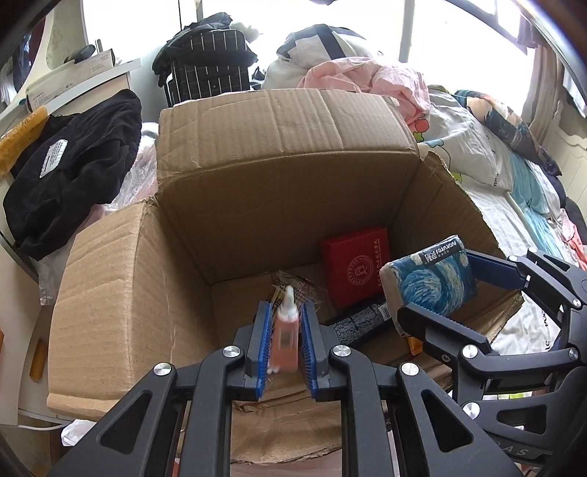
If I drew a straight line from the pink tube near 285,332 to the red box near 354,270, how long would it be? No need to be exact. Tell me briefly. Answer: Around 129 millimetres.
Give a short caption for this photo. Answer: Robot grippers working over a cardboard box
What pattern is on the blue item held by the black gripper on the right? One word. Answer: swirls
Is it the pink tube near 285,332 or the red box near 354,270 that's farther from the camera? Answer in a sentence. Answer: The red box is more distant.
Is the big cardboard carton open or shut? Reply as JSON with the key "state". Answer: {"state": "open"}
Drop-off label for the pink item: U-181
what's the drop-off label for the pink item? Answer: U-181
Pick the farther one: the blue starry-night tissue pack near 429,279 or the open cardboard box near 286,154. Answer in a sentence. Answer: That would be the open cardboard box.
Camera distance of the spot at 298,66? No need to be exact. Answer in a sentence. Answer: I'd say 456 millimetres.
